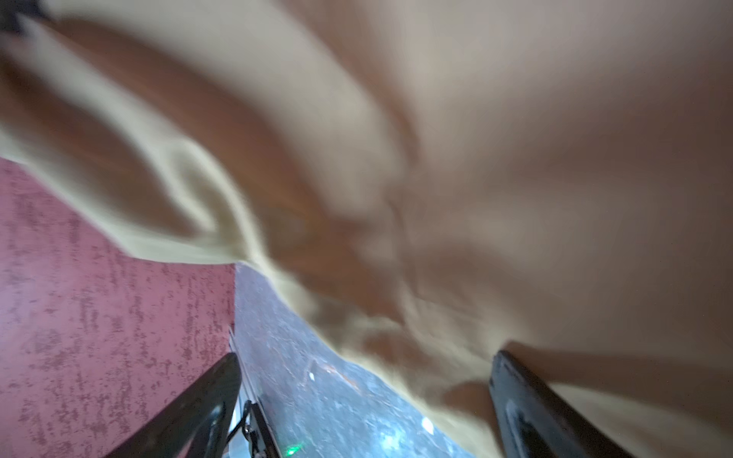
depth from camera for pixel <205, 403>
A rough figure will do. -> 8 centimeters
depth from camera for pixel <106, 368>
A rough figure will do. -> 46 centimeters
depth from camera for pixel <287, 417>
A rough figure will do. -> 31 centimeters
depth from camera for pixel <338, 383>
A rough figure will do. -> 21 centimeters
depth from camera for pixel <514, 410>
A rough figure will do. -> 8 centimeters
